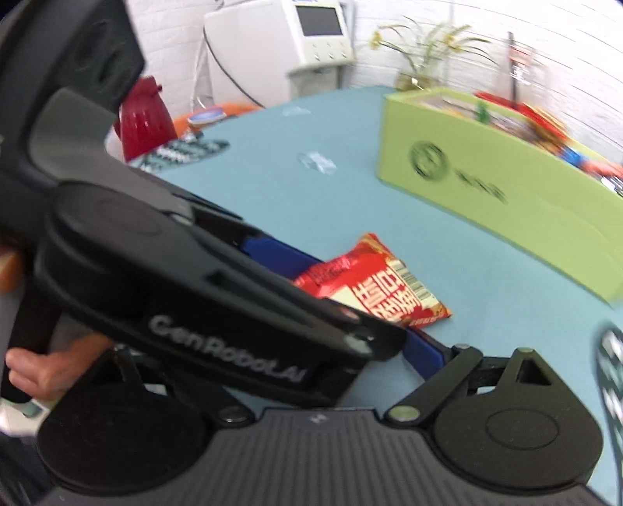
The segment joining the red jug at (144, 117) and the white machine at (280, 51) has a length of 38.1cm.
The estimated depth of point (337, 282) from the camera is 14.6cm.
The white machine at (280, 51) and the red jug at (144, 117) differ in depth, and the closer of them is the red jug.
The range from the camera to point (375, 213) is 25.0cm.
As the crow flies, point (514, 385) to point (337, 282) is 10.0cm.
Point (408, 125) lies at a distance from point (213, 122) of about 62.0cm.
